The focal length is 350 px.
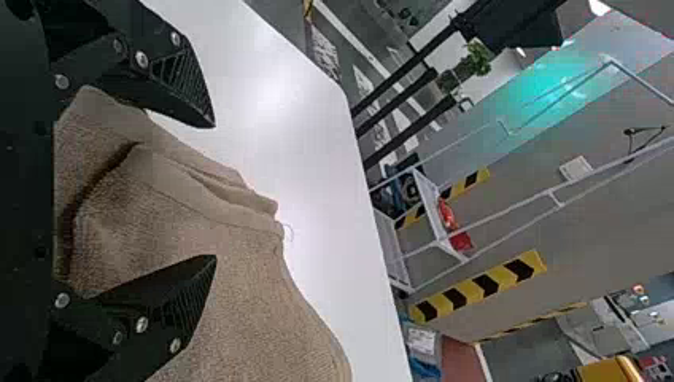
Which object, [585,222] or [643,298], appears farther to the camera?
[643,298]

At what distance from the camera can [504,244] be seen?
182.3cm

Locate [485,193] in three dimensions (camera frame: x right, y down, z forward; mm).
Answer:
(859, 23, 2063)

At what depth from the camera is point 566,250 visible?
1.66 meters

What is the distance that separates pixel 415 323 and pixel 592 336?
18.203ft

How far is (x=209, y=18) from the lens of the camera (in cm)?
50.0

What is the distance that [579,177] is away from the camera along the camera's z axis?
157.5cm

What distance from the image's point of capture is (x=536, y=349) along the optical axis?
12.151 ft

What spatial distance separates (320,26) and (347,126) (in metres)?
4.00

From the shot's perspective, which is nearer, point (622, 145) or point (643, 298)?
point (622, 145)

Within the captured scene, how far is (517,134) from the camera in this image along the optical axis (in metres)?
2.10

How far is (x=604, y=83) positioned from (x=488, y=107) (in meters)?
0.66

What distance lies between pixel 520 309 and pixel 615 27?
70.49 inches

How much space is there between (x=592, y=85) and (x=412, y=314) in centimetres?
165.1

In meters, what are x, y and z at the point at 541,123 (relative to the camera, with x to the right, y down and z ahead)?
(1.166, -0.387, 2.008)

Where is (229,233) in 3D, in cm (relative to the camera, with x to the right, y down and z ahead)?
(-8.6, 3.3, 26.3)

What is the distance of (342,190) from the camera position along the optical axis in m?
0.51

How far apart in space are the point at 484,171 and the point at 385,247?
30.49 inches

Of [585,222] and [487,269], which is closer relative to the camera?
[585,222]

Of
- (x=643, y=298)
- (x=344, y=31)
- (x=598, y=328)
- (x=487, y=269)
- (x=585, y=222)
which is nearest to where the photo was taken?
(x=585, y=222)

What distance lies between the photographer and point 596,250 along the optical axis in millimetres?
1659

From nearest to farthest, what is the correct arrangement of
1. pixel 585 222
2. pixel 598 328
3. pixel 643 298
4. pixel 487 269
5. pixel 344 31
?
1. pixel 585 222
2. pixel 487 269
3. pixel 344 31
4. pixel 598 328
5. pixel 643 298

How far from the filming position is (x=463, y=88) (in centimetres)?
985.2
